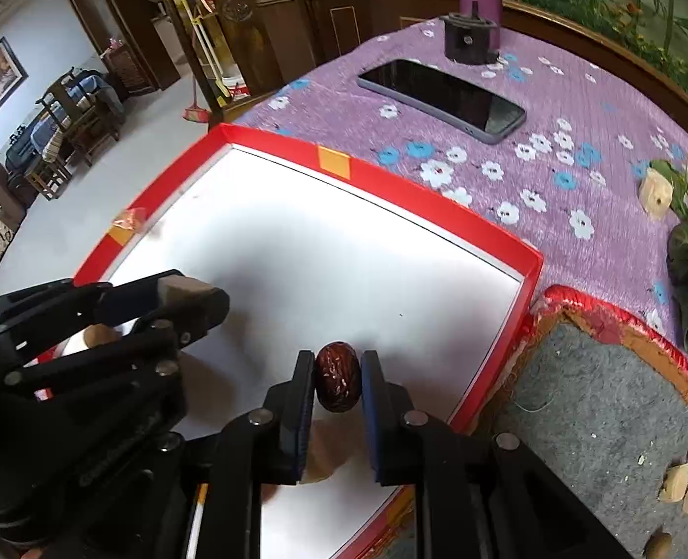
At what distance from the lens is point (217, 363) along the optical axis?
150 millimetres

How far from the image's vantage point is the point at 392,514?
0.309 ft

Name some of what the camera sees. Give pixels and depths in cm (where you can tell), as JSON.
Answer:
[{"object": "grey mat", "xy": [599, 404]}, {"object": "tray", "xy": [386, 177], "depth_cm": 16.4}, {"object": "dark red date", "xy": [337, 377], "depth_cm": 11.0}]

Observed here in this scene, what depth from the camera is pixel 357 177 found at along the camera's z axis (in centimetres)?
17.8

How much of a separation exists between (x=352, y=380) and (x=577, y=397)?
115 millimetres

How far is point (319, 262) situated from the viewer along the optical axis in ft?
0.561

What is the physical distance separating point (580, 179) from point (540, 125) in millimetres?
70

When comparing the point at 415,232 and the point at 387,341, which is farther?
the point at 415,232

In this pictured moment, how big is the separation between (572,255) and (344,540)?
206mm

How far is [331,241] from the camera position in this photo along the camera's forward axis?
0.176 metres

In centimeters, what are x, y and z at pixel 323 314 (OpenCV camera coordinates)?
(-1.1, 1.8, 15.6)

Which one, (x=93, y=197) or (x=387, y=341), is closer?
(x=387, y=341)

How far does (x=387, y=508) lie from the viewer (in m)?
0.100

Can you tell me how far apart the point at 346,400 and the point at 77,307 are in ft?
0.421

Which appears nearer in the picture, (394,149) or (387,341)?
(387,341)

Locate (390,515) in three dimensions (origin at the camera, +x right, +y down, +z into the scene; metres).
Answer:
(0.020, 0.095, 0.094)

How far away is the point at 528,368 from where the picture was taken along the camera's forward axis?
0.395 ft

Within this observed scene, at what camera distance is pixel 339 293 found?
6.31 inches
